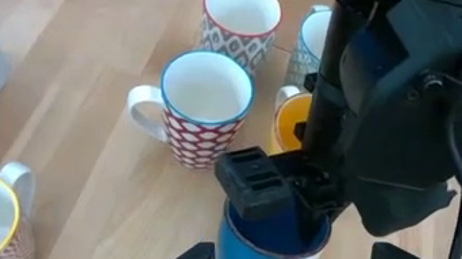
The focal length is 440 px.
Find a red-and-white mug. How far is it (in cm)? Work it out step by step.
Pixel: (203, 95)
Opposite edges: (163, 72), (234, 135)
Apparent size = √((234 − 163)² + (135 − 72)²) = 95 px
Real size ≈ 8.6 cm
Distance from the camera = focal length × real size ÷ apparent size = 440 × 8.6 ÷ 95 = 39.8 cm
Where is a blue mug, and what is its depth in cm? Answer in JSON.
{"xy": [266, 258], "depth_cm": 32.9}
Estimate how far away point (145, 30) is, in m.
0.615
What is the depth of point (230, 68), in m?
0.421
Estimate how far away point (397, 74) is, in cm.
19.1
